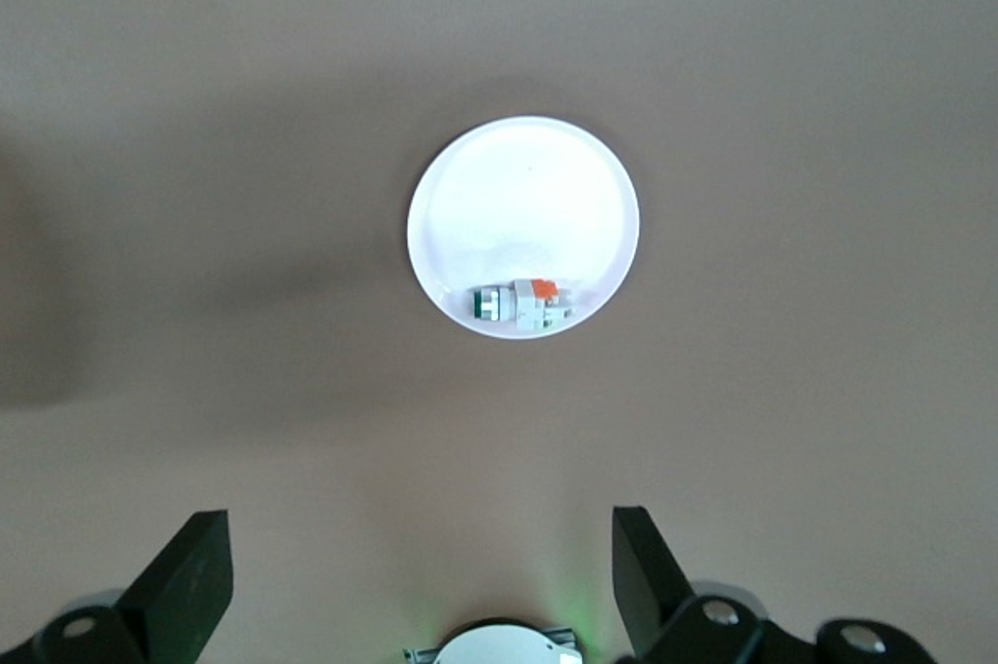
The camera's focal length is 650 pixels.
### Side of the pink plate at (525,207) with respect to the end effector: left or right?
right

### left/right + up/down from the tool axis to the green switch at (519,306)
58 millimeters right and 0 millimeters up

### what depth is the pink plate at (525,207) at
~527 millimeters

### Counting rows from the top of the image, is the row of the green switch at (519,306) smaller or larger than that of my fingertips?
smaller

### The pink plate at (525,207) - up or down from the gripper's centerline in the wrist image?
up

